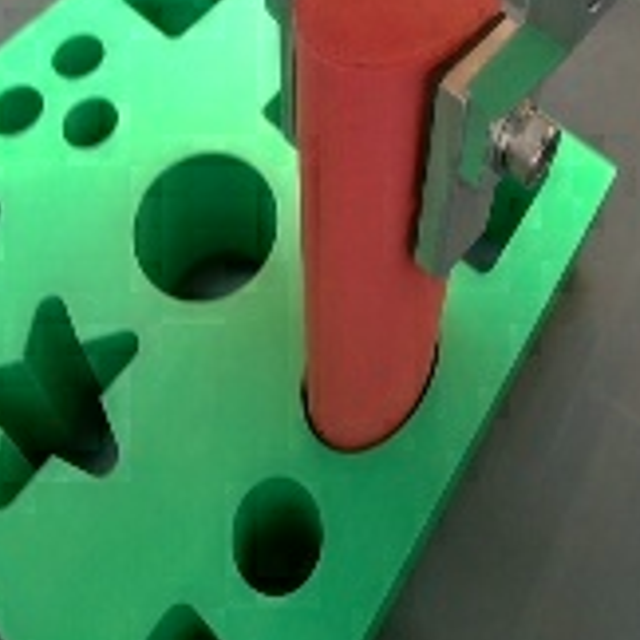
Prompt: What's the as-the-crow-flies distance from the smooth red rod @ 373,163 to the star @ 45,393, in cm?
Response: It's about 15.0 cm.

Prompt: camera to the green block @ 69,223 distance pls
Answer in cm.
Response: I'd estimate 23.1 cm.

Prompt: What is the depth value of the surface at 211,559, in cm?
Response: Roughly 18.2 cm.

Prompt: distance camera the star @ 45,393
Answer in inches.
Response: Approximately 8.8 in.

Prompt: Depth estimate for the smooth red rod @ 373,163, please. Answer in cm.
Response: Around 13.1 cm.

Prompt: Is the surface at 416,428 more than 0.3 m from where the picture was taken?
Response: no

